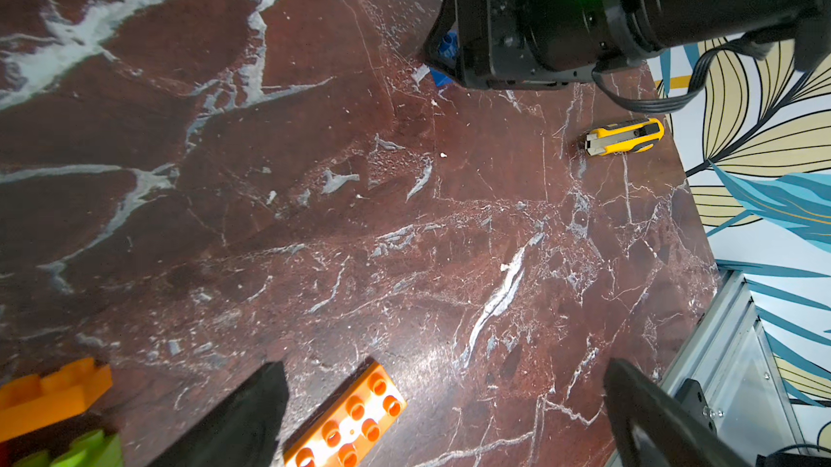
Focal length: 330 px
the orange brick in-plane fingertip correction	Left by 2 inches and down by 4 inches.
approach-axis distance from the fingertips to the orange brick	2 inches.
finger-to-yellow utility knife gap	14 inches.
